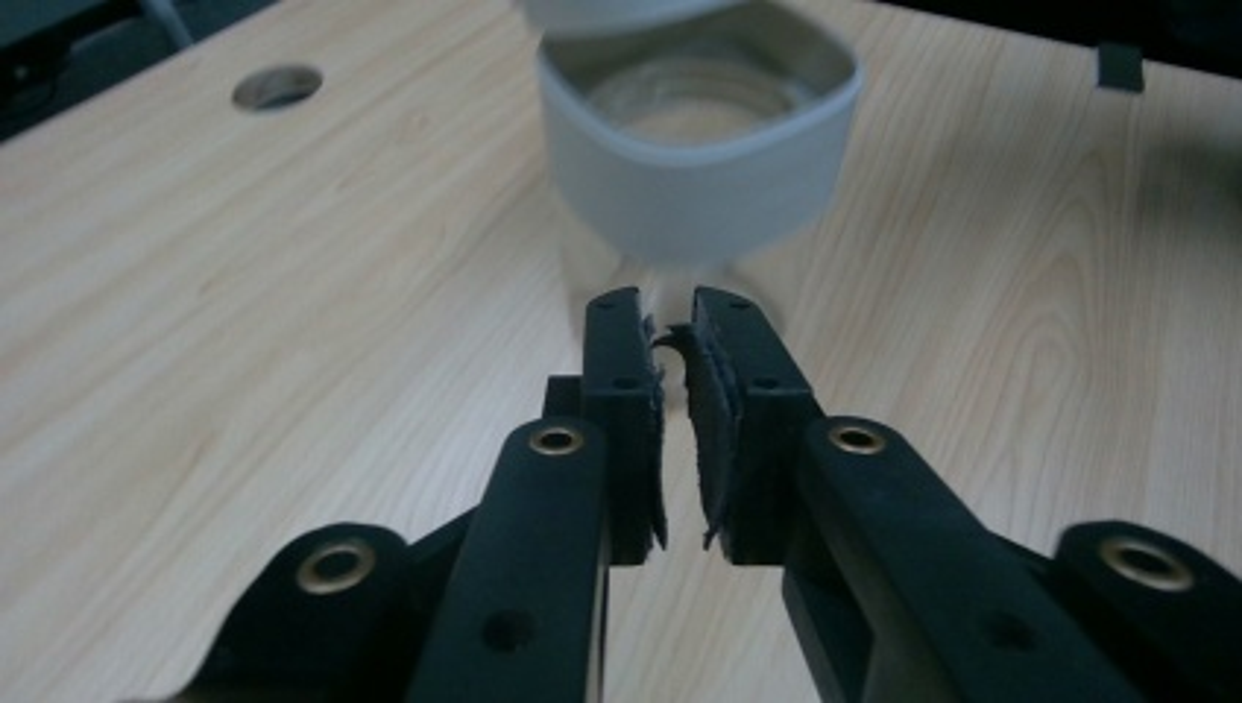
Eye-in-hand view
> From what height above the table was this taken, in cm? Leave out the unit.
18.5
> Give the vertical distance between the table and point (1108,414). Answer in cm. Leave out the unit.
0.0
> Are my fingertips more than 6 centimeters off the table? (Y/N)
Y
